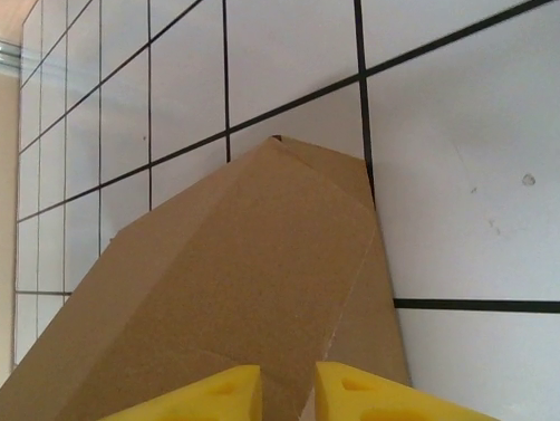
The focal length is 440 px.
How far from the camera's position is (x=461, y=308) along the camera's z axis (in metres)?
0.159

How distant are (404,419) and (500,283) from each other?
9.8 cm

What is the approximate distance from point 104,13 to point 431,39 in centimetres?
36.4

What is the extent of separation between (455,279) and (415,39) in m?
0.097

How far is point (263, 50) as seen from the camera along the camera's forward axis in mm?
250

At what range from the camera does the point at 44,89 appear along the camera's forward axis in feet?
1.858

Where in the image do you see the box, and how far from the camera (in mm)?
[222, 276], 126 mm

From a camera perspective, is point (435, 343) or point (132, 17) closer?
point (435, 343)

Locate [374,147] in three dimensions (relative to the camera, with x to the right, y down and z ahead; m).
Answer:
(0.041, -0.027, 0.191)

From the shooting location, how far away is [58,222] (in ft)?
1.624

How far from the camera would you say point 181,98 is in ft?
1.025

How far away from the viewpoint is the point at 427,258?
17.0 centimetres

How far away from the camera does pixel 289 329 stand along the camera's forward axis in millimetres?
118

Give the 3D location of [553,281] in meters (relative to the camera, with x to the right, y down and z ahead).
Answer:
(0.087, 0.023, 0.138)

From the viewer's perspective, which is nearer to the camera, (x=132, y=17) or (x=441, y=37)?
(x=441, y=37)

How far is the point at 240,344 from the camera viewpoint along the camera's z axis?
11.3 centimetres

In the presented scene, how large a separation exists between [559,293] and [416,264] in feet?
0.163

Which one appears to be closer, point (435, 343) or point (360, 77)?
point (435, 343)
